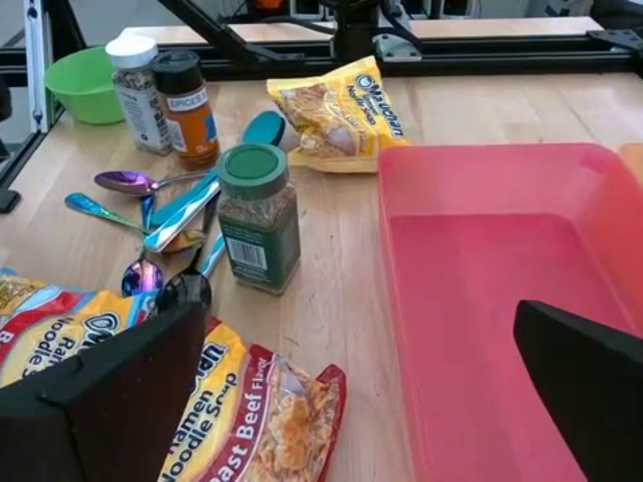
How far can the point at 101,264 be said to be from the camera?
356mm

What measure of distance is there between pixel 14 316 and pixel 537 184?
40.1 cm

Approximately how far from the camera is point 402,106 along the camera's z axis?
20.24 inches

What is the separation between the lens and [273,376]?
25.2 centimetres

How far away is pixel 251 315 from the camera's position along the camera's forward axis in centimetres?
32.0

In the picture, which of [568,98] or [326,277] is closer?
[326,277]

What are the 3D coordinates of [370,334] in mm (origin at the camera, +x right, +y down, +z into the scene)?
(35, 66, 308)

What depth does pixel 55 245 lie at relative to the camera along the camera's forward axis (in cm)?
37.1

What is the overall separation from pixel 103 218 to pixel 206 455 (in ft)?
0.840

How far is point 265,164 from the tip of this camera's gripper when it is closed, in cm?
17.9

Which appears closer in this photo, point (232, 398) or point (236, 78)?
point (232, 398)

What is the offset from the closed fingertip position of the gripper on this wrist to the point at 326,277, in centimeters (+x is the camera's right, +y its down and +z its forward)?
(-0.6, 1.0, 23.3)

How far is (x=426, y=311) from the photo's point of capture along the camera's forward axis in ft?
1.049

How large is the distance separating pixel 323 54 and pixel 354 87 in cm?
17.3

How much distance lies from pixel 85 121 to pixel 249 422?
1.386 ft

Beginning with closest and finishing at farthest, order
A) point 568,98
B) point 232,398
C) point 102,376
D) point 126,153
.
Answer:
1. point 102,376
2. point 232,398
3. point 126,153
4. point 568,98

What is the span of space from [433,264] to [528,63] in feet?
1.195

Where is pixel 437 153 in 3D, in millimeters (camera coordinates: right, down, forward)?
(92, -69, 345)

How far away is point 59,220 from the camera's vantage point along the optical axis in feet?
1.288

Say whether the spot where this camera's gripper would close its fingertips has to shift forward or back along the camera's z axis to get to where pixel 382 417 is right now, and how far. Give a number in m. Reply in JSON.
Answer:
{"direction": "forward", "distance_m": 0.159}

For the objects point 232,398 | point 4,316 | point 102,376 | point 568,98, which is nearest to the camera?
point 102,376

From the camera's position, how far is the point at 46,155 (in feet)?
1.508

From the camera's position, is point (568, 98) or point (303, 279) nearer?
point (303, 279)

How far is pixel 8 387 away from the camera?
63mm

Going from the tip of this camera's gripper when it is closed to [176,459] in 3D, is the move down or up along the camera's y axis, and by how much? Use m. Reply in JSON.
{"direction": "down", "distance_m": 0.094}

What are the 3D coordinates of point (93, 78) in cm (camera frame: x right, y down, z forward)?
(-28.1, -20.0, 52.9)

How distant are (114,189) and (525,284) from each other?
363mm
